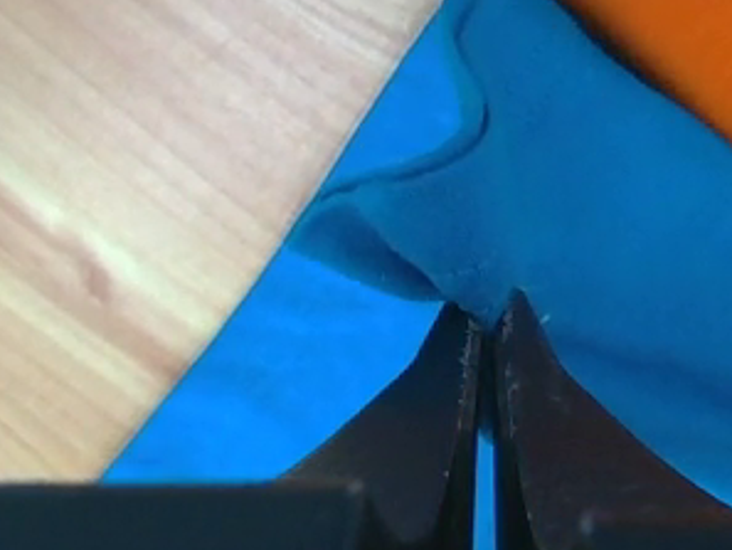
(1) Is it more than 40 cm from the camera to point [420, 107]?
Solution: no
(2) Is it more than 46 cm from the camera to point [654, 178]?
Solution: no
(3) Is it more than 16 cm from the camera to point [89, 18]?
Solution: yes
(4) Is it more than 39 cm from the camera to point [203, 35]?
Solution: no
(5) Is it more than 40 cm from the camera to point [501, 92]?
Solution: no
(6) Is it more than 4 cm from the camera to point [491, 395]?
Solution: yes
